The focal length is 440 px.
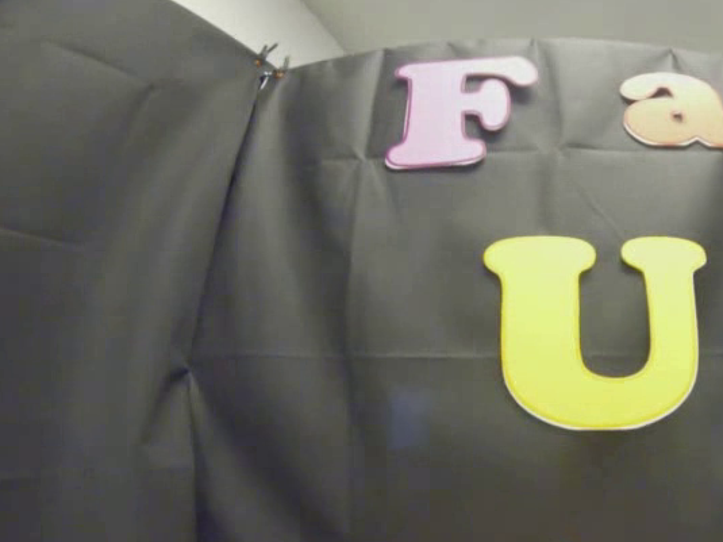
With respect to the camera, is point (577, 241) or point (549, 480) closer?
point (549, 480)

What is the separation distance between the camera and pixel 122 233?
0.690m

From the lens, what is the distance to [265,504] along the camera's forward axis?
0.642 metres

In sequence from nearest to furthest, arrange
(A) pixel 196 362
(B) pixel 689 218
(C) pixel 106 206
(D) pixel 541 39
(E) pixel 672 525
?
(E) pixel 672 525 < (B) pixel 689 218 < (C) pixel 106 206 < (A) pixel 196 362 < (D) pixel 541 39

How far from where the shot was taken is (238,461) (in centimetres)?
67.7

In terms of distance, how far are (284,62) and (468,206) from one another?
0.863 meters

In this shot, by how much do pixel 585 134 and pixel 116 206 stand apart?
854 millimetres

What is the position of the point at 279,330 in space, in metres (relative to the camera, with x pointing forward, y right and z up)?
(0.736, -0.145, -0.112)

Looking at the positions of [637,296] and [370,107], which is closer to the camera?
[637,296]

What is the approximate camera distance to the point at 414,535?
542 millimetres

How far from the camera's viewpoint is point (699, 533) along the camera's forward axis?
0.369m

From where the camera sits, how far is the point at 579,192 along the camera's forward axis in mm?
651

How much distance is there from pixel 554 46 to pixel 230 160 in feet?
2.619

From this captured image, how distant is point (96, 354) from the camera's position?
59.8 centimetres

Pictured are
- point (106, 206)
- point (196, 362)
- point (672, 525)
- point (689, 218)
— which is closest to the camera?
point (672, 525)

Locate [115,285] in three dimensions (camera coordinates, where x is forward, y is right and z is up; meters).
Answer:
(0.660, -0.426, -0.005)

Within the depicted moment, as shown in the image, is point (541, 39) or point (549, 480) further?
point (541, 39)

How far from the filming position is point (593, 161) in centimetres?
66.7

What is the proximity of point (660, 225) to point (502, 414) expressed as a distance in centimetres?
43.3

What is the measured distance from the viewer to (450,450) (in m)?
0.568

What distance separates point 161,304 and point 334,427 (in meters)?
0.399

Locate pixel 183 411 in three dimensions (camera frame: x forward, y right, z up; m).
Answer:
(0.702, -0.337, -0.266)

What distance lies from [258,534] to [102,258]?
0.608 meters
